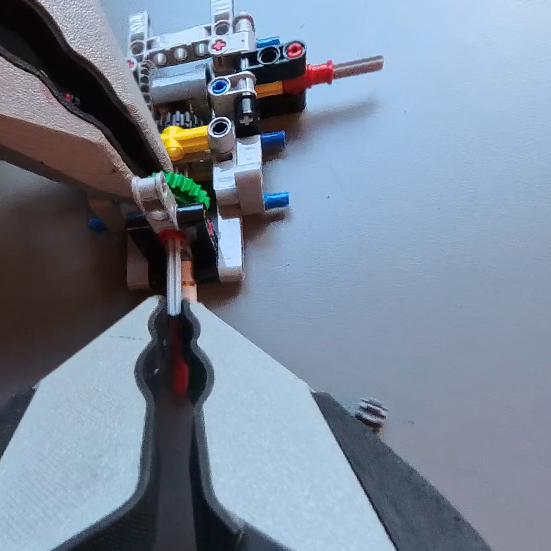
The nearer to the camera, of the spot at (309, 174) and the spot at (435, 320), is the spot at (435, 320).
The spot at (499, 24) is farther from the camera than the spot at (467, 274) by 3 centimetres.
Looking through the camera, the spot at (231, 178) is about 16 centimetres away.
